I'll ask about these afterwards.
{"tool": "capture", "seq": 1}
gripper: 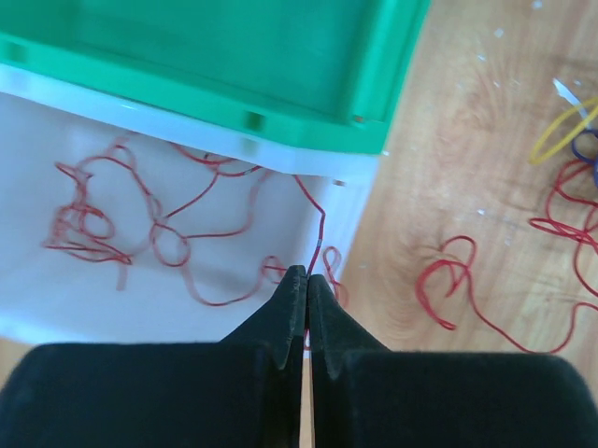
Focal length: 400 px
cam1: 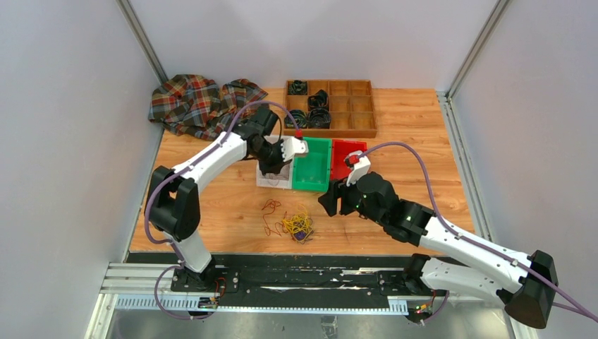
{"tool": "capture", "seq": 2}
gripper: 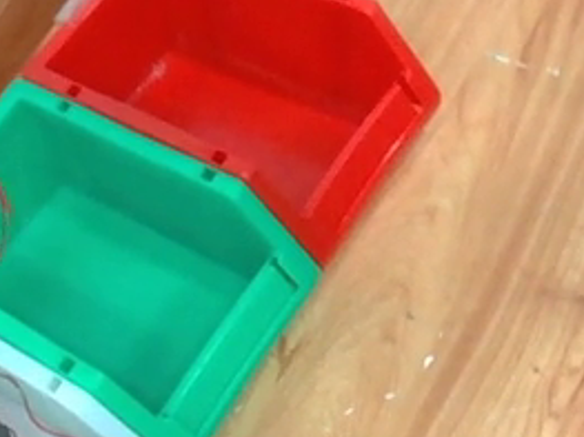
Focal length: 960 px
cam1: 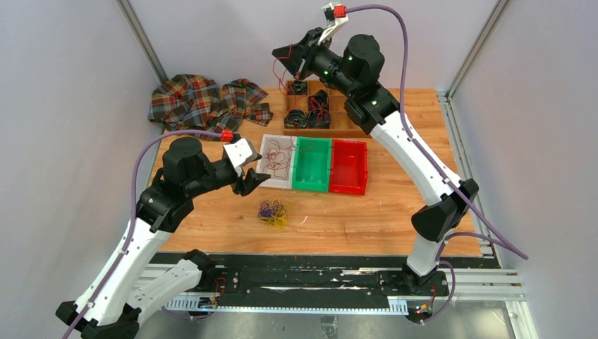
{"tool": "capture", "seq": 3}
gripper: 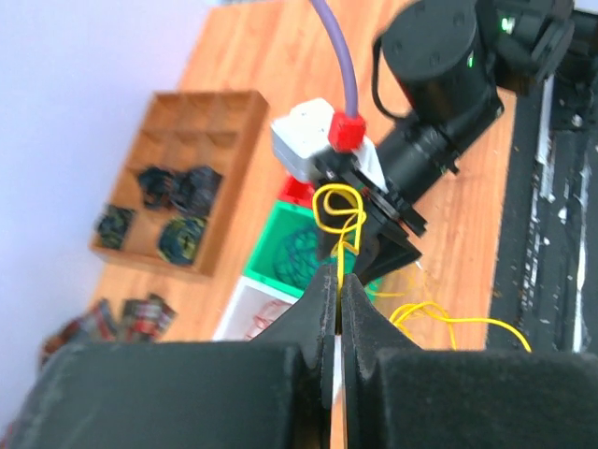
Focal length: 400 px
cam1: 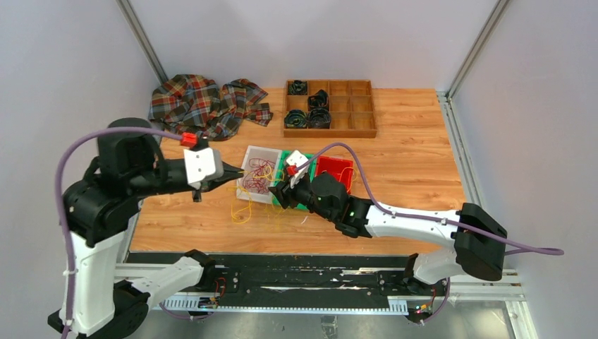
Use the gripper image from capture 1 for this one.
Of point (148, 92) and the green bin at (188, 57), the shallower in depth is point (148, 92).
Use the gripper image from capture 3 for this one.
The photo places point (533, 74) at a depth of 11 inches.
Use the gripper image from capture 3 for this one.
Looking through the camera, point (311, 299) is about 4 inches away.
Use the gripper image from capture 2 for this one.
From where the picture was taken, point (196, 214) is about 19 inches away.
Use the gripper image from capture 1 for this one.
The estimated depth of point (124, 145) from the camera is 9 inches.
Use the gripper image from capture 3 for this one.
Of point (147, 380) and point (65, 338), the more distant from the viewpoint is point (65, 338).
